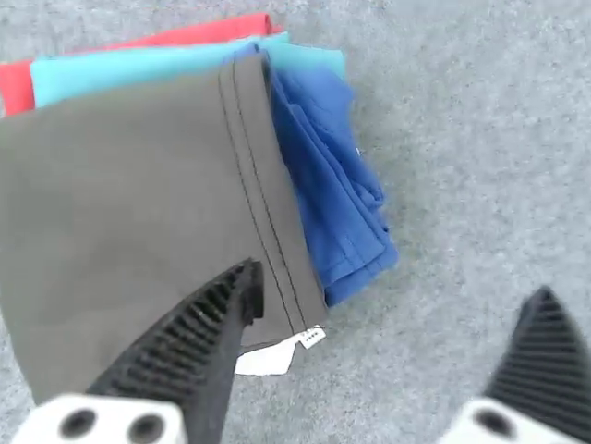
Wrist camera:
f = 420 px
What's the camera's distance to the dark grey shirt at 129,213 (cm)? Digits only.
19.0
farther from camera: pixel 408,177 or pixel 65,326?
pixel 408,177
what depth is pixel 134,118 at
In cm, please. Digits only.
18.4
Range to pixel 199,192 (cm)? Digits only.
18.5
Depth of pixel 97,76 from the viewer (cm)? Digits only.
22.9
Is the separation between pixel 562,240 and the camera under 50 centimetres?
Yes.
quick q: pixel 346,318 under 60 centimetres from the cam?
Yes.
